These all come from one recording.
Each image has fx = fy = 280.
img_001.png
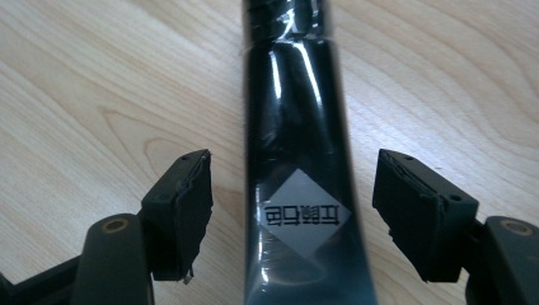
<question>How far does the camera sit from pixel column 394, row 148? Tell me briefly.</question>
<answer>It's roughly 0.132 m from the lens.</answer>
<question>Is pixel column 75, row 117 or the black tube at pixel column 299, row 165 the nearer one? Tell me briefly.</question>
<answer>The black tube at pixel column 299, row 165 is in front.</answer>
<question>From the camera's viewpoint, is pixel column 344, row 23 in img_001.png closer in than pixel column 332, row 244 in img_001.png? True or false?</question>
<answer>false</answer>
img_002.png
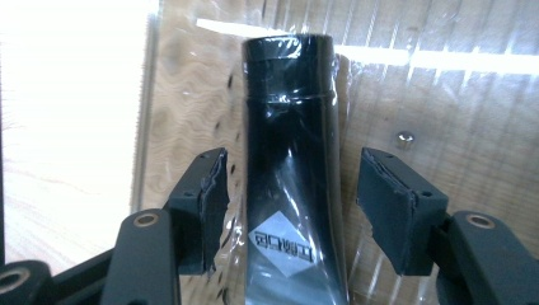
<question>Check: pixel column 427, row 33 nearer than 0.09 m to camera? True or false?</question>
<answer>false</answer>
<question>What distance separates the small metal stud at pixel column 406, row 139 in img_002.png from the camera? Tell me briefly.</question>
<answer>It's 0.123 m away.</answer>
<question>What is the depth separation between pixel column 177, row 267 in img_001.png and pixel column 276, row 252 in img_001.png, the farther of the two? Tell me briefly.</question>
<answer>Pixel column 276, row 252 in img_001.png is farther by 0.035 m.</answer>
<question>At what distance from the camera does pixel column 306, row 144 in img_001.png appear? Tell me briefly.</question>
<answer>Estimated at 0.106 m.</answer>
